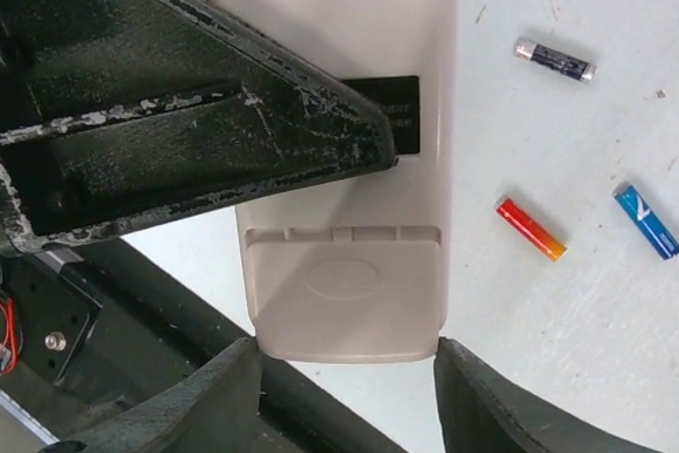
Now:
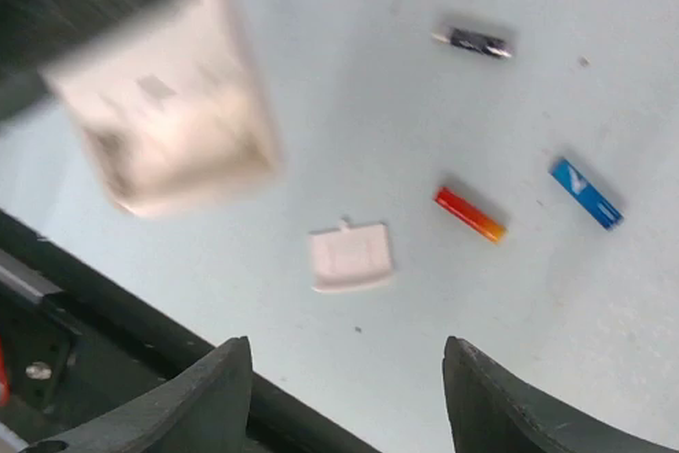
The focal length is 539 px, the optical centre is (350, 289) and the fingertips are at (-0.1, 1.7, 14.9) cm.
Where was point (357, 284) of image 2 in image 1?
[405, 284]
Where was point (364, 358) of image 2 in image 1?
[402, 358]
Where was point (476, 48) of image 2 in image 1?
[556, 67]
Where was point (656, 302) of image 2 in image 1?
out of view
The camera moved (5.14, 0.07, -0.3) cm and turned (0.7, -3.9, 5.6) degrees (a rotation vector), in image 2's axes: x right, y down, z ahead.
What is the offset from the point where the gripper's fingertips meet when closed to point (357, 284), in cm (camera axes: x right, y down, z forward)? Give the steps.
Match in image 1: (405, 284)
Lens distortion: small
Without the rotation = (405, 284) rotated by (-0.7, 3.9, -5.6) degrees = (442, 283)
Disparity in x = 442 - 357 = 85 px
Pixels from centre = 442 - 350 = 92 px
Depth = (focal length * move right - pixels from centre * move ahead) / disparity = (539 * 5.14 - 92 * (-0.3)) / 85 = (2770.46 - (-27.6)) / 85 = 2798.06 / 85 = 32.9 cm
Right of the camera = (x - centre x) * depth / focal length = (357 - 350) * 32.9 / 539 = 0.4 cm
Down from the camera = (y - centre y) * depth / focal length = (284 - 289) * 32.9 / 539 = -0.3 cm
Offset = (right, down, depth) - fingertips = (0.4, -0.3, 32.9) - (-0.1, 1.7, 14.9) = (0.5, -2.0, 18.0) cm
Would the fingertips close on that exact spot? no
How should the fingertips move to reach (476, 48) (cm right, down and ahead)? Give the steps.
Match in image 1: (556, 67)
Lens distortion: small
Without the rotation = (556, 67) rotated by (-0.7, 3.9, -5.6) degrees = (575, 47)
Disparity in x = 575 - 476 = 99 px
Pixels from centre = 575 - 350 = 225 px
Depth = (focal length * move right - pixels from centre * move ahead) / disparity = (539 * 5.14 - 225 * (-0.3)) / 99 = (2770.46 - (-67.5)) / 99 = 2837.96 / 99 = 28.7 cm
Right of the camera = (x - centre x) * depth / focal length = (476 - 350) * 28.7 / 539 = 6.7 cm
Down from the camera = (y - centre y) * depth / focal length = (48 - 289) * 28.7 / 539 = -12.8 cm
Offset = (right, down, depth) - fingertips = (6.7, -12.8, 28.7) - (-0.1, 1.7, 14.9) = (6.8, -14.5, 13.8) cm
Would the fingertips close on that exact spot? no
